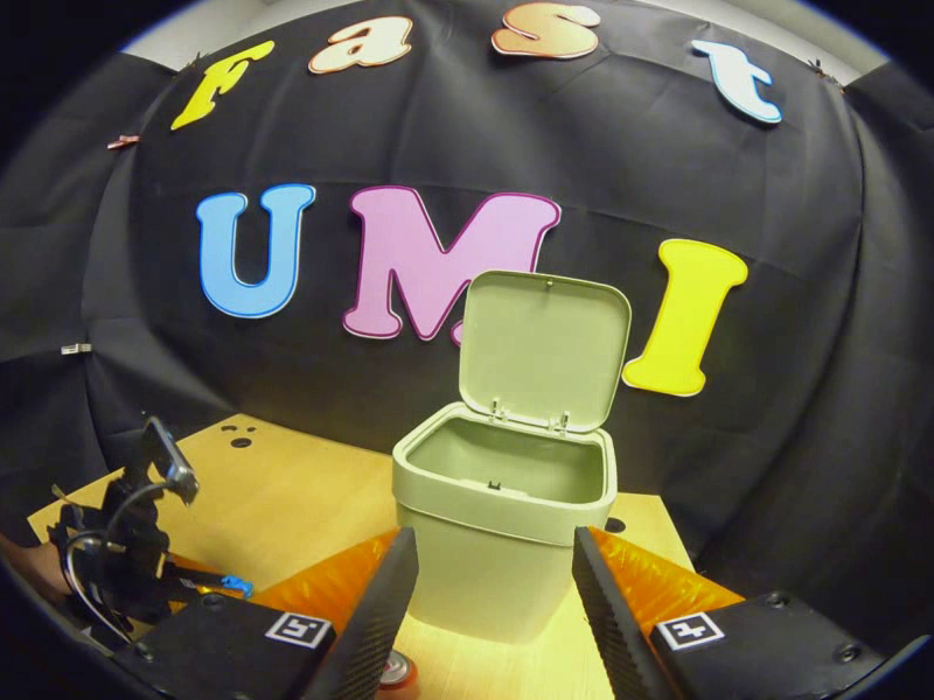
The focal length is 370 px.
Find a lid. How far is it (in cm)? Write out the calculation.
Location: (545, 330)
Edges: (462, 336), (621, 363)
Size in pixels = √((621 - 462)² + (363 - 336)²) = 161 px
True size ≈ 18.6 cm
Depth = focal length × true size / size in pixels = 370 × 18.6 / 161 = 42.7 cm
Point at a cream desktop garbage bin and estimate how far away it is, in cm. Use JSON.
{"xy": [503, 464], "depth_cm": 49.0}
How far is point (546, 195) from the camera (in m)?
0.499
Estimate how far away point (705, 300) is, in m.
0.516
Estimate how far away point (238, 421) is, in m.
0.805
